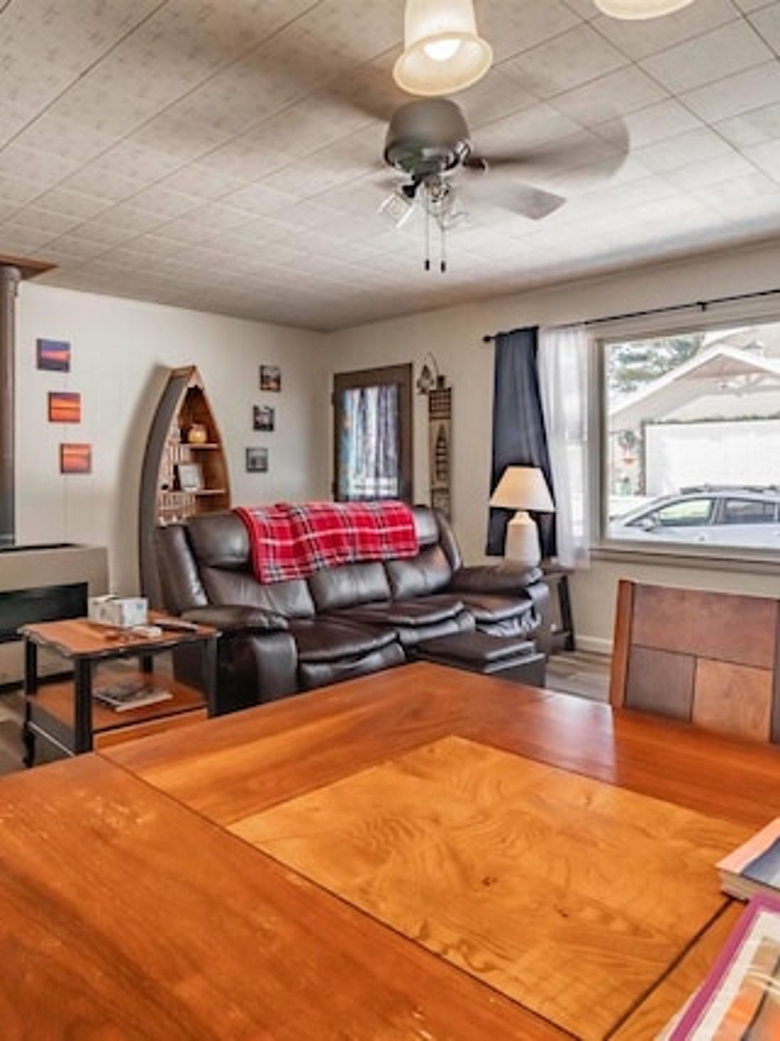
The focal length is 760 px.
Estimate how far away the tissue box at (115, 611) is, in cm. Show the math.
Edges: (89, 610), (148, 613)
Actual span ≈ 25.2 cm
Apparent span = √((148 − 89)² + (613 − 610)²) = 59 px
Distance = focal length × actual span / apparent span = 760 × 25.2 / 59 = 324.6 cm
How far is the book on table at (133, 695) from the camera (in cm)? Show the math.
Edges: (93, 690), (172, 697)
Actual span ≈ 32.6 cm
Apparent span = √((172 − 93)² + (697 − 690)²) = 79 px
Distance = focal length × actual span / apparent span = 760 × 32.6 / 79 = 313.6 cm
